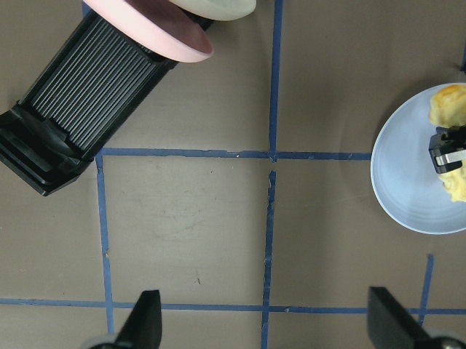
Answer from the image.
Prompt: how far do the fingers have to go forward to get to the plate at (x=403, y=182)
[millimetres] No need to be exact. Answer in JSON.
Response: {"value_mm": 309}

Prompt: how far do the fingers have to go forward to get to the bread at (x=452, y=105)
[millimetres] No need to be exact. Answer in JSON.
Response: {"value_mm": 247}

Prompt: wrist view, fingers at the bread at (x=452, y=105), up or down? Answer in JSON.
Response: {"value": "up"}

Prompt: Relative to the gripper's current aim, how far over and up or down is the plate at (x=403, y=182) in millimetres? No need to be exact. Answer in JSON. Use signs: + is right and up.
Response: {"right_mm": 217, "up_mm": 14}

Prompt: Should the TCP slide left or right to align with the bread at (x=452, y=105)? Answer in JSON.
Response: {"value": "right"}

